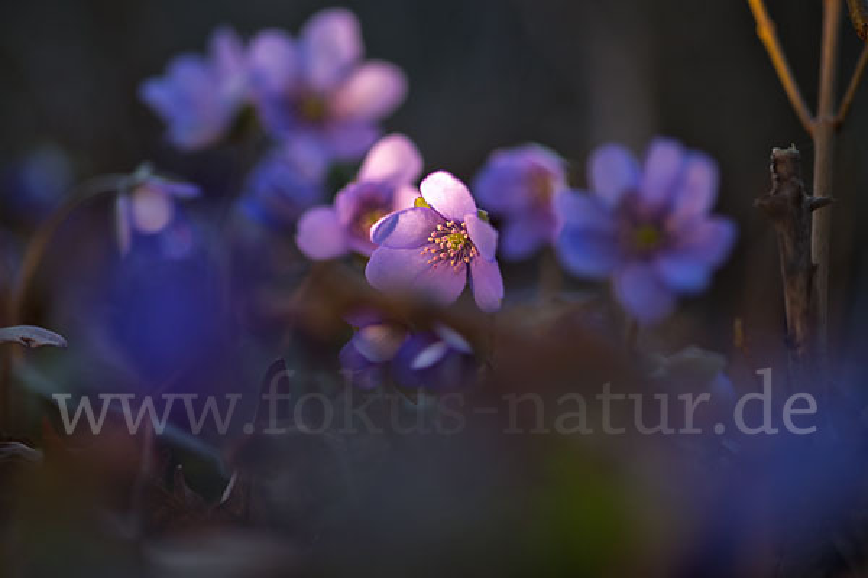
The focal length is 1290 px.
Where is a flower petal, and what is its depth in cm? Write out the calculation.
Pixel: (414, 275)
Edges: (368, 263), (463, 286)
Span in the image = √((463 - 368)² + (286 - 263)²) = 98 px
True span ≈ 1.5 cm
Depth = focal length × true span / span in the image = 1290 × 1.5 / 98 = 19.7 cm
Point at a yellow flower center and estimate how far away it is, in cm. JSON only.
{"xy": [450, 246], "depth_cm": 20.0}
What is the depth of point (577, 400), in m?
0.15
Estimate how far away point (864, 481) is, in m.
0.16
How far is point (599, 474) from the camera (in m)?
0.14
